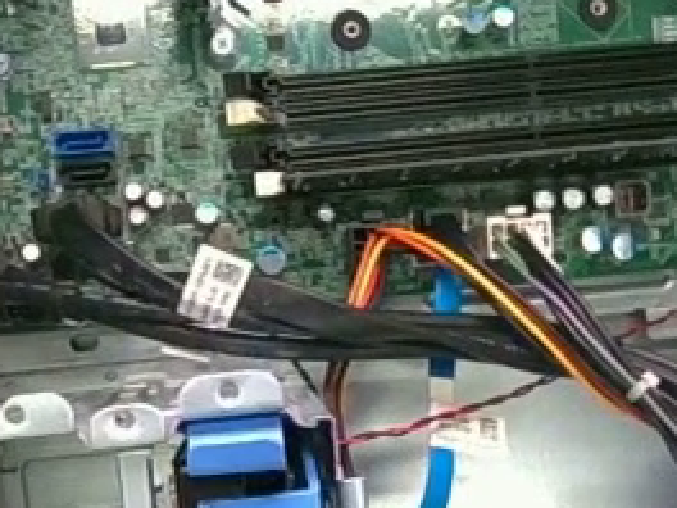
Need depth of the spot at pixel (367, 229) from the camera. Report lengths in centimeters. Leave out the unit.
29.3
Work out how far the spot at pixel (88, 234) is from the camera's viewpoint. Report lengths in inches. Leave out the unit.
10.0
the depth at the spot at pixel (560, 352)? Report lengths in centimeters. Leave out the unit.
26.3
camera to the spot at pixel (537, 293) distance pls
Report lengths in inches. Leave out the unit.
11.1
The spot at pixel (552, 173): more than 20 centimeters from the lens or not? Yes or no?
yes
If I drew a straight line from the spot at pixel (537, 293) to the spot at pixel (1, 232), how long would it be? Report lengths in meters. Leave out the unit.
0.157
